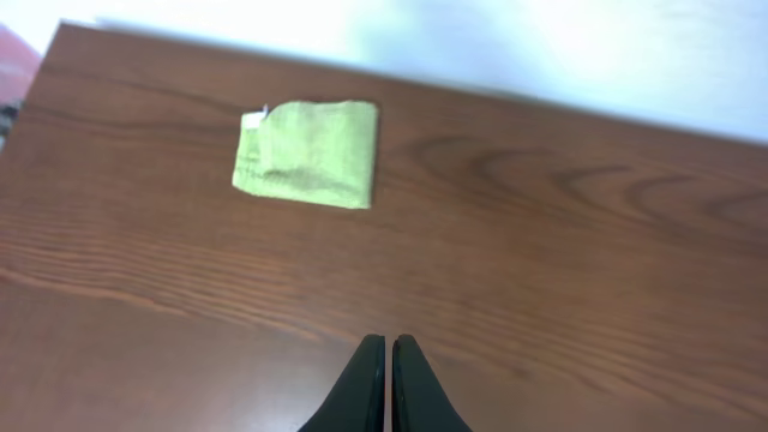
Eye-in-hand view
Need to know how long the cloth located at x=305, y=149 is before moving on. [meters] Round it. 0.18m.
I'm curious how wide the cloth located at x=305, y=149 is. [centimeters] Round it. 12cm.
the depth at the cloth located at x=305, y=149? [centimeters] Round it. 47cm.
